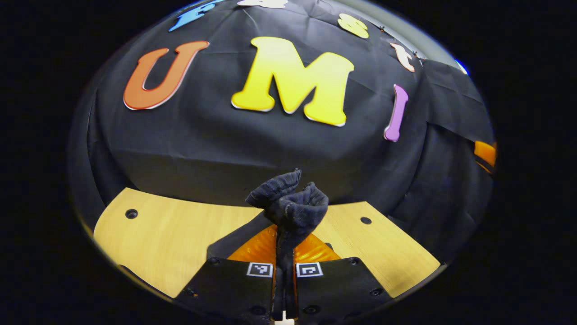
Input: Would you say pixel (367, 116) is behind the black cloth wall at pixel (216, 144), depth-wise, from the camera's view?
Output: yes
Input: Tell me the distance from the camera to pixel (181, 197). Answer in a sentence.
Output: Pixel (181, 197) has a depth from the camera of 15.5 in.
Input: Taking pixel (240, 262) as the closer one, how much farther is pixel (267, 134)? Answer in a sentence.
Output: From the viewpoint, pixel (267, 134) is farther than pixel (240, 262) by approximately 12.6 in.
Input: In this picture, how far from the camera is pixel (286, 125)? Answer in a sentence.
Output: Pixel (286, 125) sits 15.3 in from the camera.
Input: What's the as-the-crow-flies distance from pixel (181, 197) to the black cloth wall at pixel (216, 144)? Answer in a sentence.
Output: Measured in 3D, the distance from pixel (181, 197) to the black cloth wall at pixel (216, 144) is 10.4 in.
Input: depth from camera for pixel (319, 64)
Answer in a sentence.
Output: The distance from the camera to pixel (319, 64) comes out to 12.9 in.
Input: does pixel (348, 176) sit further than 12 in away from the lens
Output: yes
